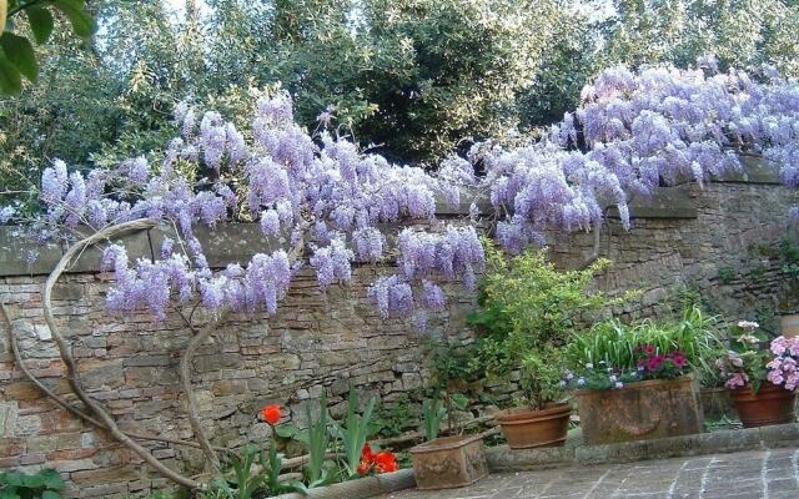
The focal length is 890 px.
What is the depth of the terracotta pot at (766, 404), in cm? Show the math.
Edge pixels: (732, 405), (795, 397)
Real size ≈ 33.9 cm
Apparent size = √((795 − 732)² + (405 − 397)²) = 64 px
Depth = focal length × real size / apparent size = 890 × 33.9 / 64 = 471.4 cm
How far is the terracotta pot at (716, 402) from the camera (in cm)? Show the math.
Edge pixels: (700, 388), (736, 417)
Real size ≈ 28.2 cm
Apparent size = √((736 − 700)² + (417 − 388)²) = 46 px
Depth = focal length × real size / apparent size = 890 × 28.2 / 46 = 545.6 cm
